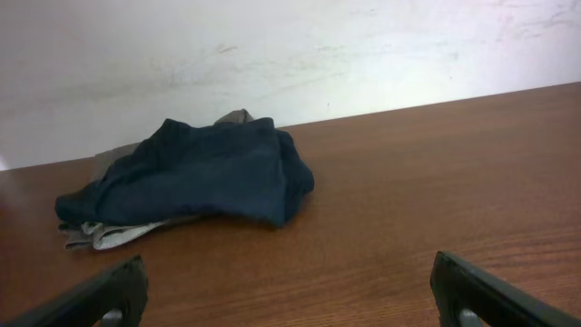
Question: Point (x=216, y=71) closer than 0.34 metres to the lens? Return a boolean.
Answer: false

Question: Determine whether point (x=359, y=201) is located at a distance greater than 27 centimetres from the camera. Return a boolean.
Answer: true

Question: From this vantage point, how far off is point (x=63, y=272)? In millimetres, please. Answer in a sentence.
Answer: The depth of point (x=63, y=272) is 345 millimetres.

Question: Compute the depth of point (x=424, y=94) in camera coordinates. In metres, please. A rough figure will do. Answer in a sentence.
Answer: Looking through the camera, point (x=424, y=94) is about 0.62 metres away.

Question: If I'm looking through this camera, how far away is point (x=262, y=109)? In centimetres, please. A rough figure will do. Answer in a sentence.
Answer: In this image, the depth of point (x=262, y=109) is roughly 60 centimetres.

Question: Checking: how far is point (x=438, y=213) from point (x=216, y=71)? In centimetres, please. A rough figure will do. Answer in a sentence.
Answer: Between point (x=438, y=213) and point (x=216, y=71), the distance is 45 centimetres.

